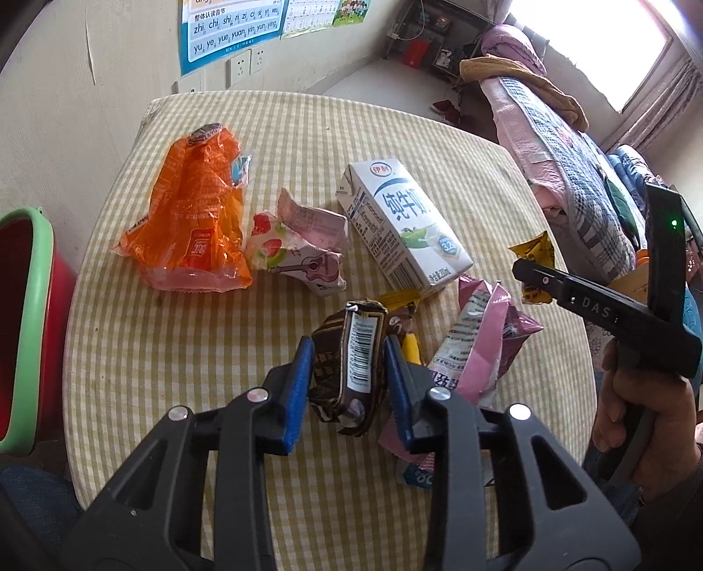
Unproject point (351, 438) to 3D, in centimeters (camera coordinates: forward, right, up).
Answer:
(14.5, 0.1, -10.1)

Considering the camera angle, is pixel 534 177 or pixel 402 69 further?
pixel 402 69

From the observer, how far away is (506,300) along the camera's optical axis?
0.15 meters

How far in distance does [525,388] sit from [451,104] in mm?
1643

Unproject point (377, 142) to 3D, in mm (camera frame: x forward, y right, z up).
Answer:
(279, 31, 150)

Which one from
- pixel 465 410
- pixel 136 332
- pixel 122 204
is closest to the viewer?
pixel 465 410

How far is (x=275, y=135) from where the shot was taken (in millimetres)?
242

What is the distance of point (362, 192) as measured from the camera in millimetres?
186

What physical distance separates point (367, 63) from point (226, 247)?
197.4 cm

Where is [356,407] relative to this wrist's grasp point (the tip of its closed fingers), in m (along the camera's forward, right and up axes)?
(-0.032, 0.003, -0.018)

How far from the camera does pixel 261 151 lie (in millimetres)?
228

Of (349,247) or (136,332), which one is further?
(349,247)

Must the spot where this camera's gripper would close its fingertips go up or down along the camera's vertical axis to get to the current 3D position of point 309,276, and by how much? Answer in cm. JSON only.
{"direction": "up", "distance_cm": 3.4}

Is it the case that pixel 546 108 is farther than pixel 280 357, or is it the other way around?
pixel 546 108

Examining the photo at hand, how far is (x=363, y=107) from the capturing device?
30.8 centimetres

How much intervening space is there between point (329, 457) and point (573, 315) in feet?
1.05

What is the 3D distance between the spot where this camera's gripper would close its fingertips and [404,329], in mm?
36

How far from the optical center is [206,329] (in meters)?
0.15

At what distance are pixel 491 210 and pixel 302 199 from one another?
0.714 feet

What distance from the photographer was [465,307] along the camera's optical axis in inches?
6.39

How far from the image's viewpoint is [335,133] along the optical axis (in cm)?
26.5

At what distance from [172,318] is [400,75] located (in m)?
2.06

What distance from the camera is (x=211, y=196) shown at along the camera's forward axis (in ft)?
0.47

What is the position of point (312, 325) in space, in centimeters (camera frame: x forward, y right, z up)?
(17.2, -2.4, -3.3)

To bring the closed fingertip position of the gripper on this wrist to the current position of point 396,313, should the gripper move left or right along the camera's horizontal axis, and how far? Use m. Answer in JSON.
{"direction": "right", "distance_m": 0.029}

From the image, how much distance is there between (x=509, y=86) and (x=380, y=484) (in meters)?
1.28

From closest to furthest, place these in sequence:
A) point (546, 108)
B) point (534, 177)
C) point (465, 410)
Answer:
point (465, 410) → point (534, 177) → point (546, 108)
